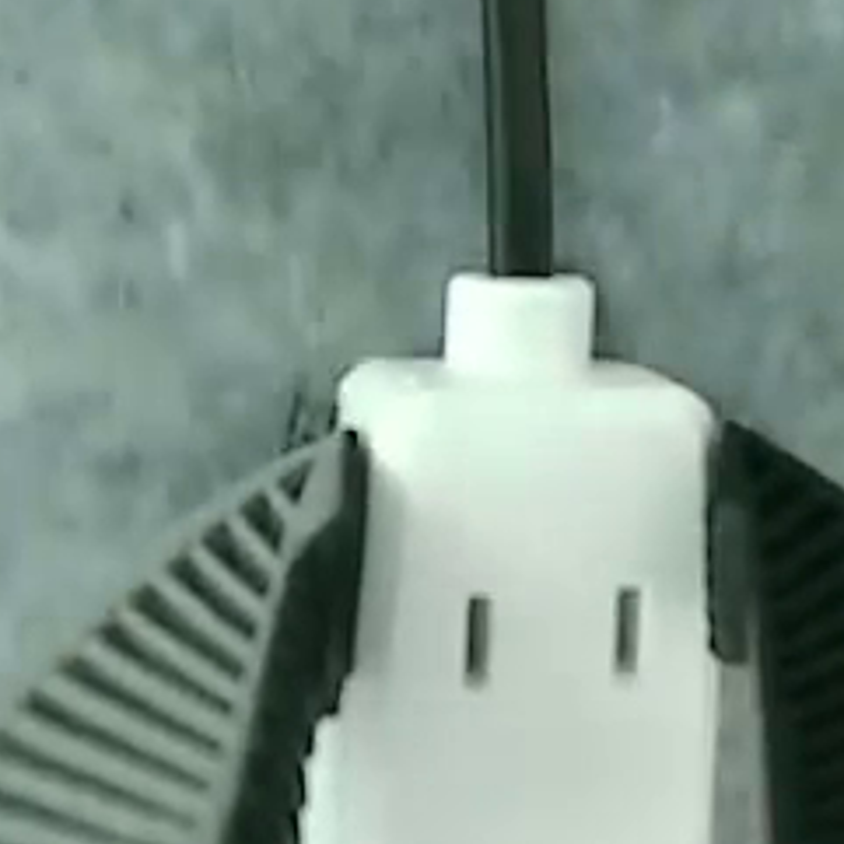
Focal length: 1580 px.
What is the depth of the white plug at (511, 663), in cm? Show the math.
Physical size ≈ 2.8 cm
Opposite edges: (360, 655), (717, 674)
Size in pixels = √((717 - 360)² + (674 - 655)²) = 358 px
Depth = focal length · physical size / size in pixels = 1580 · 2.8 / 358 = 12.4 cm
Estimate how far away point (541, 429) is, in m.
0.115
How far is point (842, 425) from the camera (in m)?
0.135
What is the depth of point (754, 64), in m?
0.128
